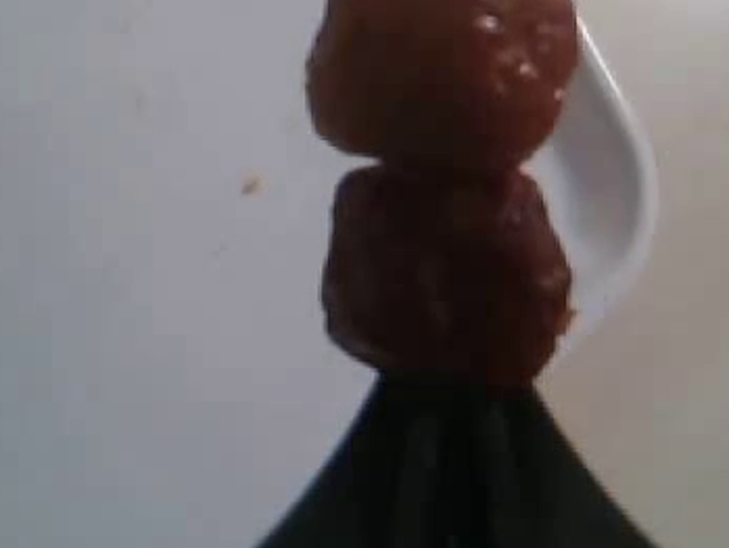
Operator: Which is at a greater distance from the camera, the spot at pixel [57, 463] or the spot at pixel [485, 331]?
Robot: spot at pixel [57, 463]
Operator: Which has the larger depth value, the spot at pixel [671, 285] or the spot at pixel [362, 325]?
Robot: spot at pixel [671, 285]
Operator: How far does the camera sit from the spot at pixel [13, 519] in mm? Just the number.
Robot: 190
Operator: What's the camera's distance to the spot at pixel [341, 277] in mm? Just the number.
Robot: 104
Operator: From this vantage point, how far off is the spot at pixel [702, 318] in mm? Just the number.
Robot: 272
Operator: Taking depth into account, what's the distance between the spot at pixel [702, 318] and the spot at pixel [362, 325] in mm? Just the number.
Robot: 193
